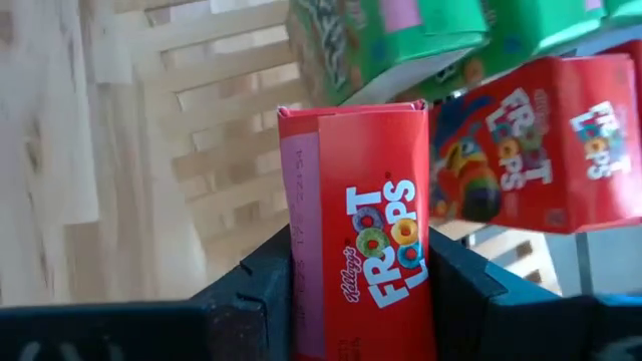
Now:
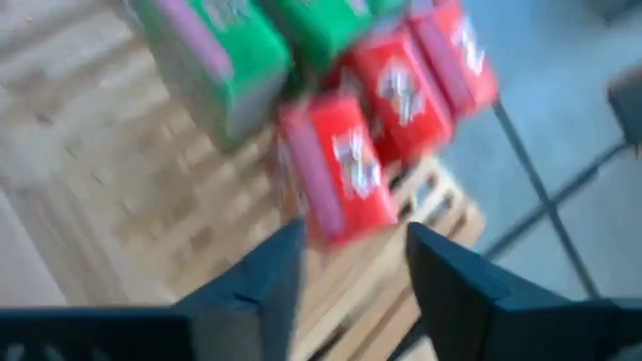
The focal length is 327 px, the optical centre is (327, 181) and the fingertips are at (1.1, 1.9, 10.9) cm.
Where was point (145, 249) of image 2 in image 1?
[196, 197]
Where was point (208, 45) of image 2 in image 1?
out of view
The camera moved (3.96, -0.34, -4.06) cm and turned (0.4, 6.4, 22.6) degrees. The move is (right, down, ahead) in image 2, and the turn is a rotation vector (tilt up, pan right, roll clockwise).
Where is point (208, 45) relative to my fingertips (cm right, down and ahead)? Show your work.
Same point in image 1: out of view, so can't triangulate
Depth ≈ 15.0 cm
Right of the camera = (x − centre x) × depth ÷ focal length = (208 − 327) × 15.0 ÷ 327 = -5.5 cm
Down from the camera = (y − centre y) × depth ÷ focal length = (45 − 181) × 15.0 ÷ 327 = -6.2 cm
From the fingertips = (right, down, depth) − fingertips = (-5.5, -6.2, 15.0) − (1.1, 1.9, 10.9) = (-6.6, -8.1, 4.1) cm
Would closing now pinch that exact spot? no
